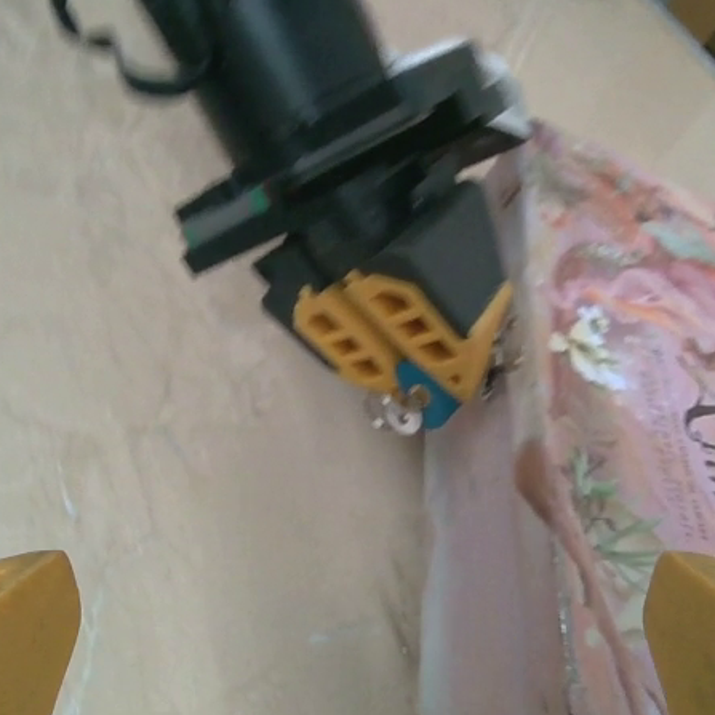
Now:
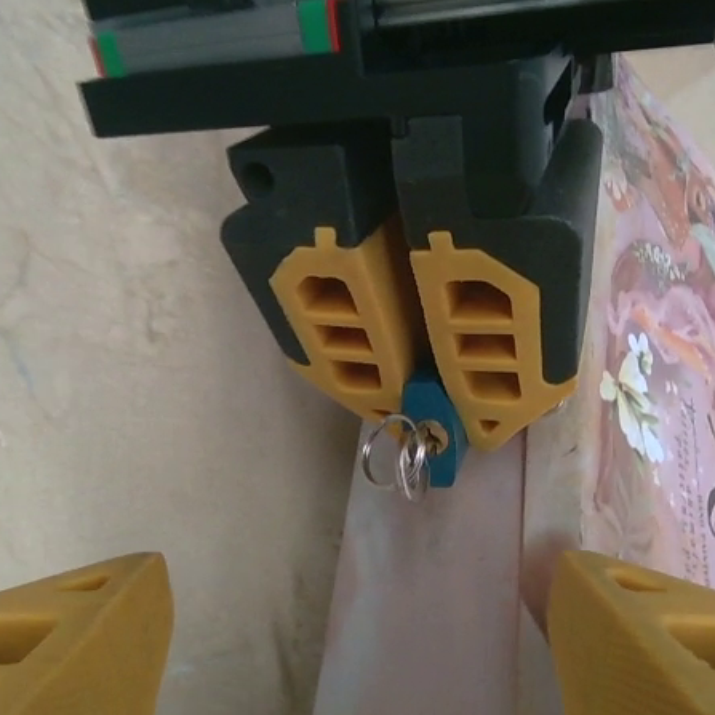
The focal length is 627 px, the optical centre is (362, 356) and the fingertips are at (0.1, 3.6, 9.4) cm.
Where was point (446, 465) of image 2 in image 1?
[435, 411]
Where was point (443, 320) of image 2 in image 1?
[383, 321]
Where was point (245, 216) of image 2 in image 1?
[268, 297]
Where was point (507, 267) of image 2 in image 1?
[394, 278]
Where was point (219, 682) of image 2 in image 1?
[350, 647]
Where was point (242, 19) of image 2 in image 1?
[232, 205]
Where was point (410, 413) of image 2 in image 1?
[403, 385]
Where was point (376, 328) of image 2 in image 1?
[356, 335]
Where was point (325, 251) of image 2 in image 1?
[309, 299]
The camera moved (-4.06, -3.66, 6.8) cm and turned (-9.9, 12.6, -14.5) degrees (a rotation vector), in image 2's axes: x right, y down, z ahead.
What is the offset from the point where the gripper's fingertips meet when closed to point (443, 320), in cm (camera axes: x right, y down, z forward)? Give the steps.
In image 1: (383, 321)
Lens distortion: small
Corrected for the turn = (383, 321) rotated by (9.9, -12.6, 14.5) degrees = (266, 198)
Shift in x = 266 − 443 = -177 px
Pixels from centre = 266 − 362 = -96 px
Depth = (focal length × move right − pixels from centre × move ahead) / shift = (627 × (-4.06) − (-96) × 6.8) / (-177) = (-2545.62 − (-652.8)) / (-177) = -1892.82 / (-177) = 10.7 cm
Right of the camera = (x − centre x) × depth / focal length = (443 − 362) × 10.7 / 627 = 1.4 cm
Down from the camera = (y − centre y) × depth / focal length = (320 − 356) × 10.7 / 627 = -0.6 cm
From the fingertips = (right, down, depth) − fingertips = (1.4, -0.6, 10.7) − (0.1, 3.6, 9.4) = (1.3, -4.2, 1.3) cm
Would closing now pinch that exact spot? no
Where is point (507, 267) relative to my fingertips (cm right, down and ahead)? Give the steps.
In image 1: (394, 278)
Lens distortion: small
Corrected for the turn = (394, 278) rotated by (9.9, -12.6, 14.5) degrees = (289, 157)
Shift in x = 289 − 507 = -218 px
Pixels from centre = 289 − 362 = -73 px
Depth = (focal length × move right − pixels from centre × move ahead) / shift = (627 × (-4.06) − (-73) × 6.8) / (-218) = (-2545.62 − (-496.4)) / (-218) = -2049.22 / (-218) = 9.4 cm
Right of the camera = (x − centre x) × depth / focal length = (507 − 362) × 9.4 / 627 = 2.2 cm
Down from the camera = (y − centre y) × depth / focal length = (267 − 356) × 9.4 / 627 = -1.3 cm
From the fingertips = (right, down, depth) − fingertips = (2.2, -1.3, 9.4) − (0.1, 3.6, 9.4) = (2.1, -4.9, 0.0) cm
Would closing now pinch that exact spot? no
